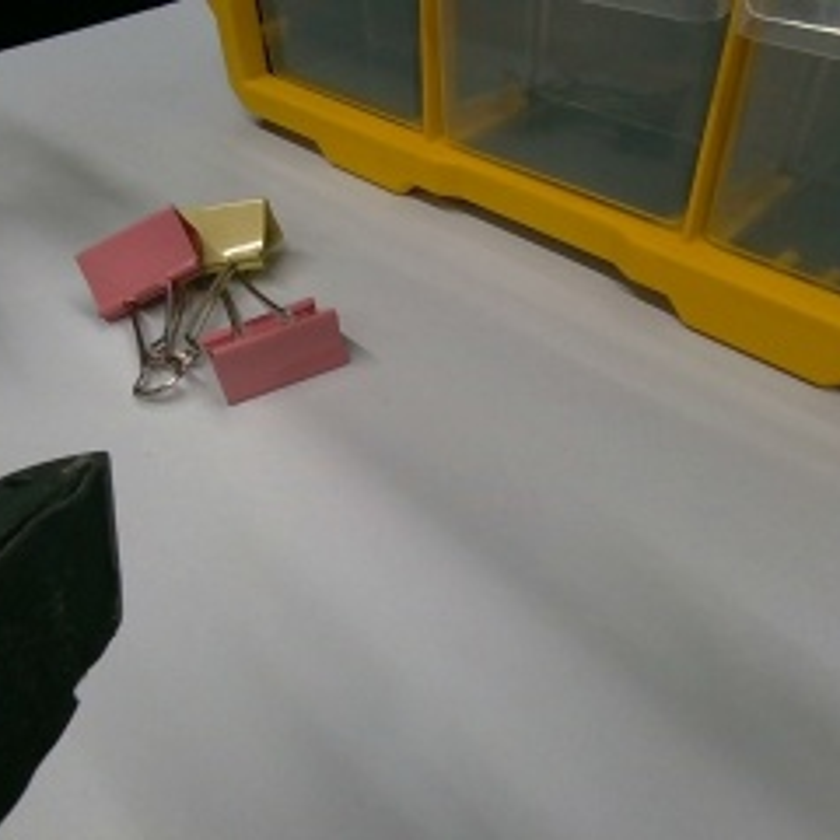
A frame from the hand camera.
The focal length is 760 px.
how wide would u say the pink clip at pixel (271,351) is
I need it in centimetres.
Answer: 2.3
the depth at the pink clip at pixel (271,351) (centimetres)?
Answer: 24.3
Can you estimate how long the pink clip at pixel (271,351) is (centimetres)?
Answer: 4.0
